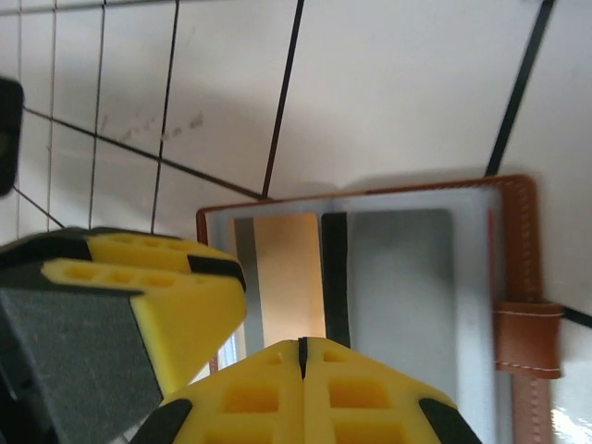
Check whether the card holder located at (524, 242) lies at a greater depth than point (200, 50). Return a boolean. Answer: False
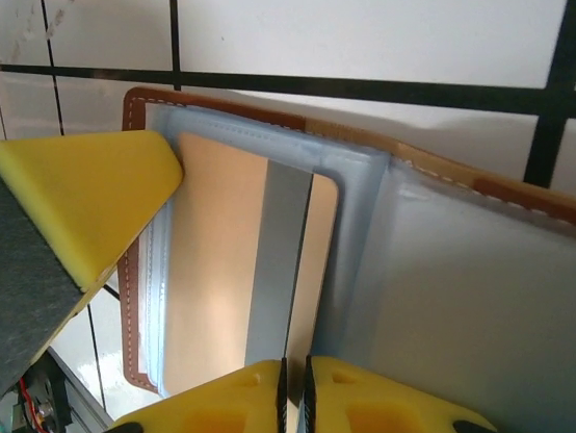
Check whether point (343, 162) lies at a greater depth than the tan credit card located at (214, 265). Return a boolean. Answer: False
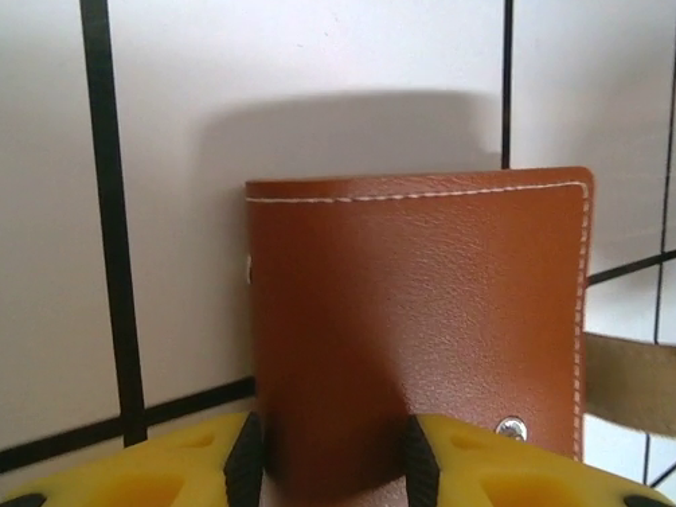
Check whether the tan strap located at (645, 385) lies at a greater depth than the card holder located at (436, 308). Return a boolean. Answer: True
